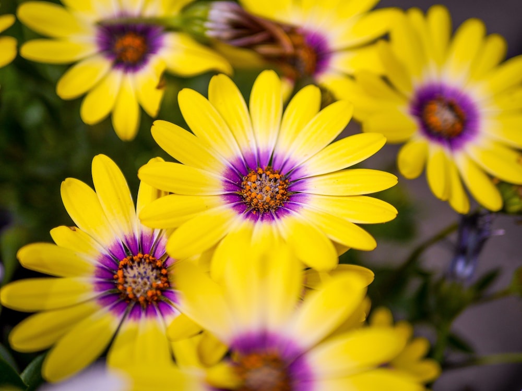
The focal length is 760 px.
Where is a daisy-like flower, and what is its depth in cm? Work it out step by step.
Pixel: (265, 173)
Endpoints: (142, 167), (391, 185)
Apparent size = √((391 - 142)² + (185 - 167)²) = 250 px
Actual size ≈ 5.8 cm
Distance from the camera = focal length × actual size / apparent size = 760 × 5.8 / 250 = 17.6 cm
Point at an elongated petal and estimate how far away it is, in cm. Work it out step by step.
Pixel: (356, 351)
Endpoints: (311, 364), (404, 339)
Apparent size = √((404 - 311)² + (364 - 339)²) = 96 px
Actual size ≈ 1.9 cm
Distance from the camera = focal length × actual size / apparent size = 760 × 1.9 / 96 = 15.0 cm
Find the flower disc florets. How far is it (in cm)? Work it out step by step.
Pixel: (141, 279)
Endpoints: (115, 274), (168, 284)
Apparent size = √((168 - 115)² + (284 - 274)²) = 54 px
Actual size ≈ 1.3 cm
Distance from the camera = focal length × actual size / apparent size = 760 × 1.3 / 54 = 18.3 cm
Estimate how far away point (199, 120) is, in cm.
17.5
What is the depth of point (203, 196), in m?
0.17
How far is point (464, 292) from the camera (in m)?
0.21
